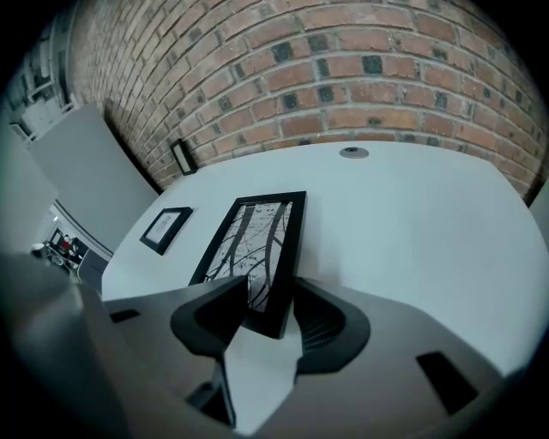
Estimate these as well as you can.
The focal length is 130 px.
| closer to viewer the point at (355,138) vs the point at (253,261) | The point at (253,261) |
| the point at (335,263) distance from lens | 11.1 centimetres |
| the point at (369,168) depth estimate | 18.1 centimetres |
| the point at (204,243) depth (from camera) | 18.2 centimetres |
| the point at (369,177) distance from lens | 16.7 centimetres |
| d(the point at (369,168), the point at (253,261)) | 22.7 centimetres |
